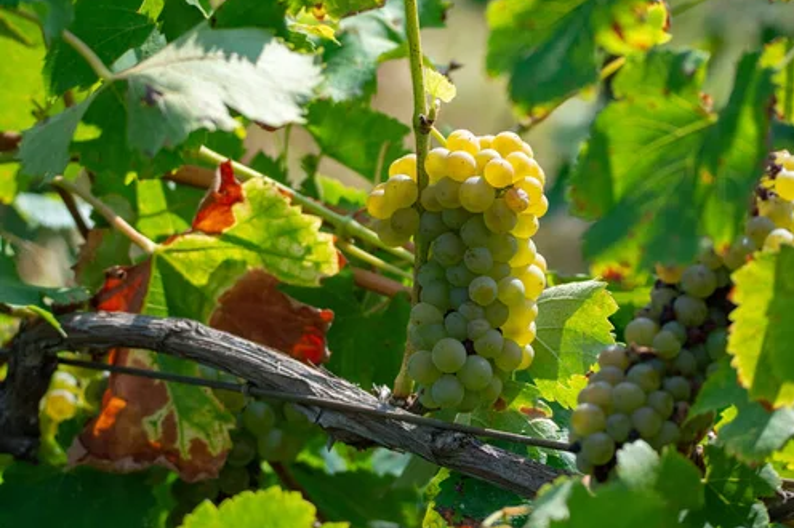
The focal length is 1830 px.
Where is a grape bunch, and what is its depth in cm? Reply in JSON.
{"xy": [685, 328], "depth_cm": 92.0}
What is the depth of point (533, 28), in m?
0.879
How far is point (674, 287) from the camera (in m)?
0.935
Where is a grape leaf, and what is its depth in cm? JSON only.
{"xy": [671, 160], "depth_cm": 87.1}
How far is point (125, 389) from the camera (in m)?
1.225
